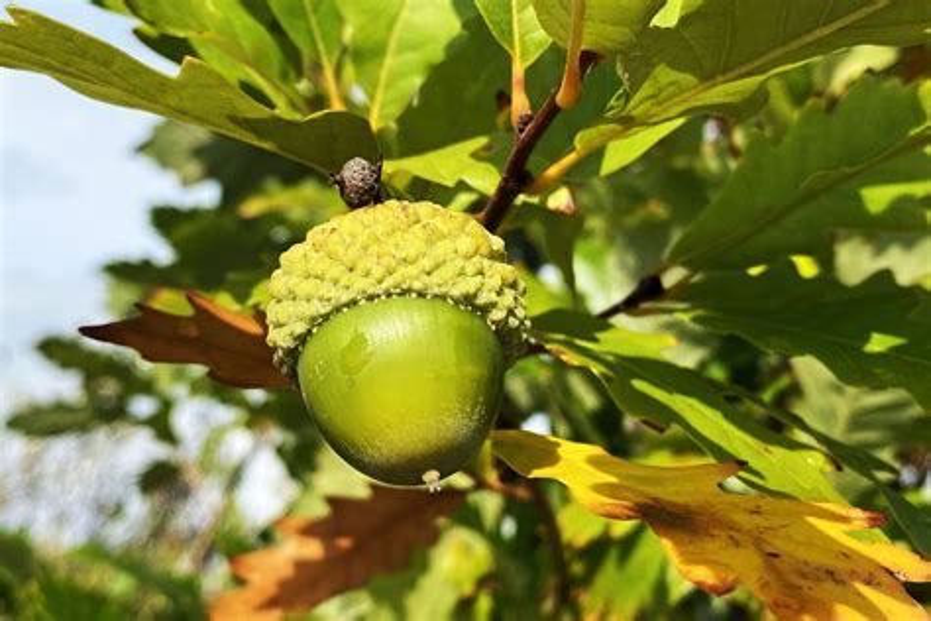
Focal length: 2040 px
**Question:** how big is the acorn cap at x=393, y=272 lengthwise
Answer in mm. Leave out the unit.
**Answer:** 25

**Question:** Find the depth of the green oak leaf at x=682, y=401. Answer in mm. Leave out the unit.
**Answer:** 228

